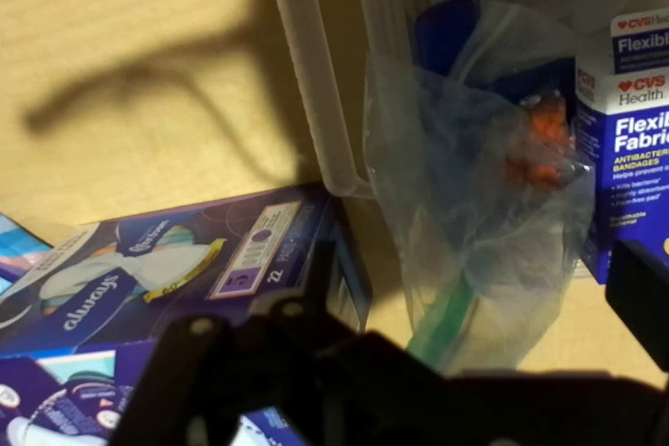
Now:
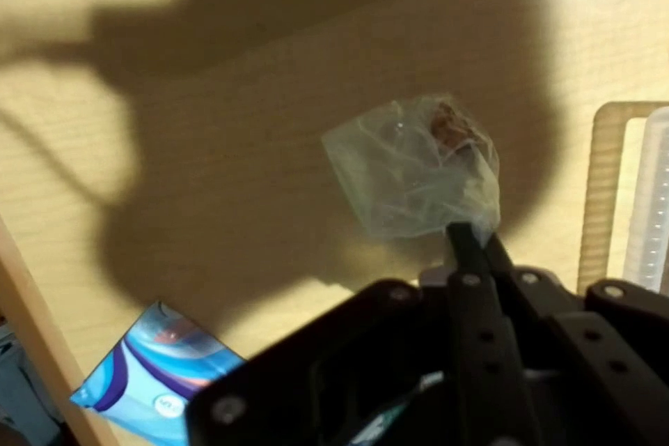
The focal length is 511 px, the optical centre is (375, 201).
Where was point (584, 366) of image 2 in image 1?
on the gripper
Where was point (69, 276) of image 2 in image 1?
out of view
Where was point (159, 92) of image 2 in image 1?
out of view
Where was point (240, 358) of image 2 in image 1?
[37, 239]
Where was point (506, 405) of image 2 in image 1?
on the gripper
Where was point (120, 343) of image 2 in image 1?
out of view
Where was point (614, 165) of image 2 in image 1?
hidden
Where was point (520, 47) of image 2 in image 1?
out of view
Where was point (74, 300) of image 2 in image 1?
out of view
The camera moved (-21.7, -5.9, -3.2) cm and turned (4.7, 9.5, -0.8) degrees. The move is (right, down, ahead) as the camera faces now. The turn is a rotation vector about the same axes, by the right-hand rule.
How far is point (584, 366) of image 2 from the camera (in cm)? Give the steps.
Match in image 1: it moves with the camera, so can't triangulate
Depth by eye ≈ 8.9 cm
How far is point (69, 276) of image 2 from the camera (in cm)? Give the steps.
Match in image 1: out of view, so can't triangulate
Depth by eye ≈ 33.8 cm
